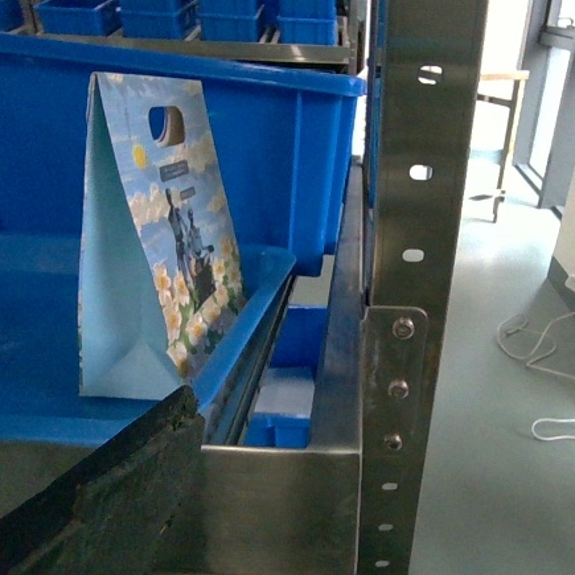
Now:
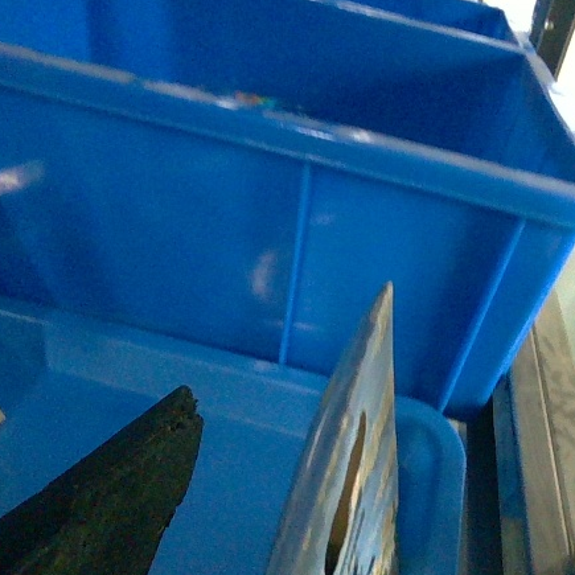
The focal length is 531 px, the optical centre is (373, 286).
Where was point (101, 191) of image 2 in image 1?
[37, 119]
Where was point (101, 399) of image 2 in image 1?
[39, 280]
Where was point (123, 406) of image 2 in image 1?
[56, 281]
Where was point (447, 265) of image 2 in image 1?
[261, 136]
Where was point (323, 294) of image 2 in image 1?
hidden
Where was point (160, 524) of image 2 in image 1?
on the gripper
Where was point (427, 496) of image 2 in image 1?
[269, 281]
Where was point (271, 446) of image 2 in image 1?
hidden
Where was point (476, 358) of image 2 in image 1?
[301, 212]
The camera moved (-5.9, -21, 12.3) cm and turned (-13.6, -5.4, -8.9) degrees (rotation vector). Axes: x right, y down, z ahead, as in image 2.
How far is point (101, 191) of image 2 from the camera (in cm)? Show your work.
In image 1: (37, 119)
Lens distortion: small
Without the rotation = (37, 119) rotated by (13.6, 5.4, 8.9) degrees = (109, -72)
Shift in y = -72 - 191 = -263 px
Pixels from centre = -72 - 286 = -358 px
Depth = (focal length * move down - pixels from centre * move ahead) / shift = (531 * (-21) - (-358) * 12.3) / (-263) = (-11151 - (-4403.4)) / (-263) = -6747.6 / (-263) = 25.7 cm
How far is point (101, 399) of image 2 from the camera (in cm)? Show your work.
In image 1: (39, 280)
Lens distortion: small
Without the rotation = (39, 280) rotated by (13.6, 5.4, 8.9) degrees = (107, 107)
Shift in y = 107 - 399 = -292 px
Pixels from centre = 107 - 286 = -179 px
Depth = (focal length * move down - pixels from centre * move ahead) / shift = (531 * (-21) - (-179) * 12.3) / (-292) = (-11151 - (-2201.7)) / (-292) = -8949.3 / (-292) = 30.6 cm
